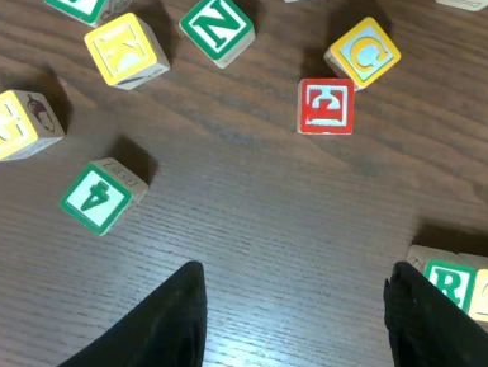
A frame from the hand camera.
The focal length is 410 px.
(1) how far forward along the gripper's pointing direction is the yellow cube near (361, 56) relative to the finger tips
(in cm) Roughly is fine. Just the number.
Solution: 15
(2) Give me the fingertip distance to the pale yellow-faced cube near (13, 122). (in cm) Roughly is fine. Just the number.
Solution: 20
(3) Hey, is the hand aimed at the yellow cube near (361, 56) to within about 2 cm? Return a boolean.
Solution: false
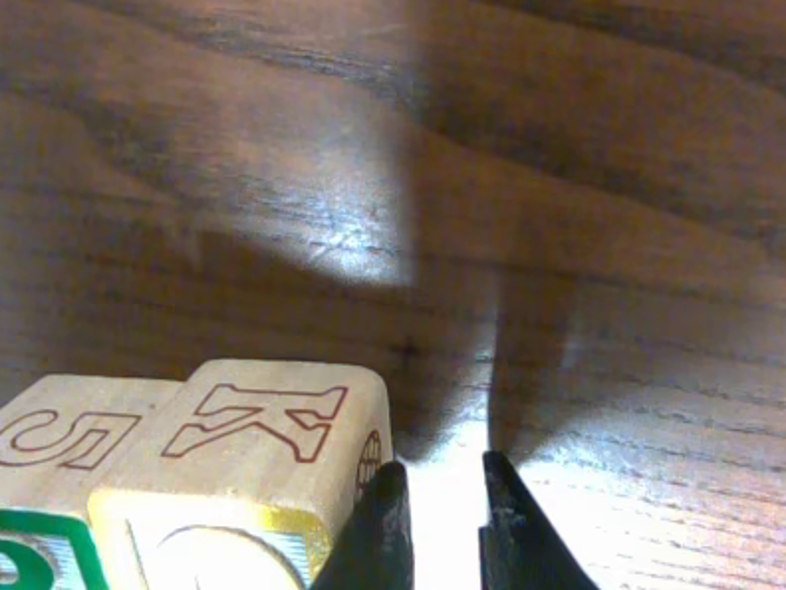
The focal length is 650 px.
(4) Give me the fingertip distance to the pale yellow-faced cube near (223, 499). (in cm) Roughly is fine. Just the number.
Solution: 3
